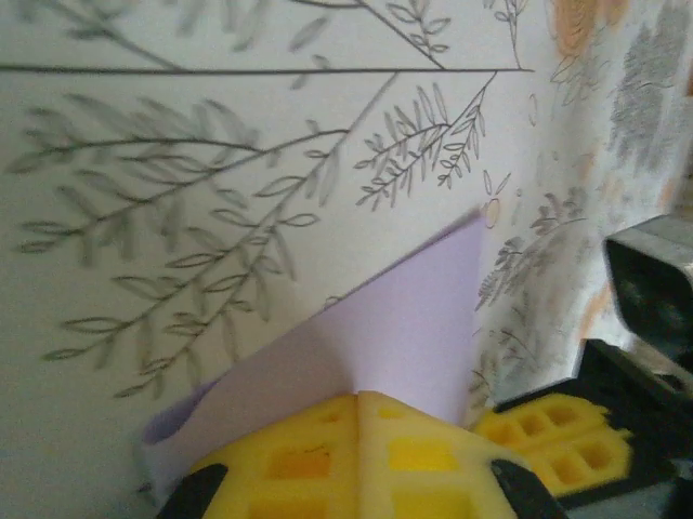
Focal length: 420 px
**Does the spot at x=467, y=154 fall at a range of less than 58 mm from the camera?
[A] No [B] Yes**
A

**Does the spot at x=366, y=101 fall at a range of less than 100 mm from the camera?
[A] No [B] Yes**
B

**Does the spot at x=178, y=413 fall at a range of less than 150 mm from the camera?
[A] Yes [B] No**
A

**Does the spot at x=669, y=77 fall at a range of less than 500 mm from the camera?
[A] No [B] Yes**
B

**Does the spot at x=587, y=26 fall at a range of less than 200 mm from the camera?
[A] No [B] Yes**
B

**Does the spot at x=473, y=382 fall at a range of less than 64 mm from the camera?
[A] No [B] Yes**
A

